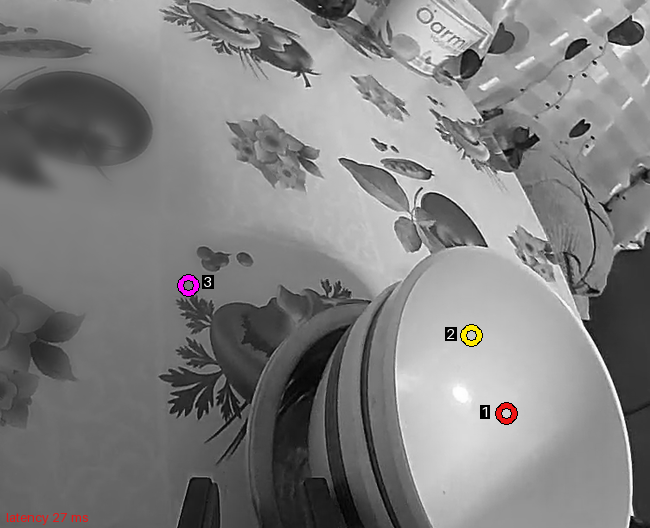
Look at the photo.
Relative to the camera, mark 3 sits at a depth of 200 mm.
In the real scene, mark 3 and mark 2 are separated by 106 mm, point to point.
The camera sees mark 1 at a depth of 167 mm.
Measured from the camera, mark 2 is 169 mm away.
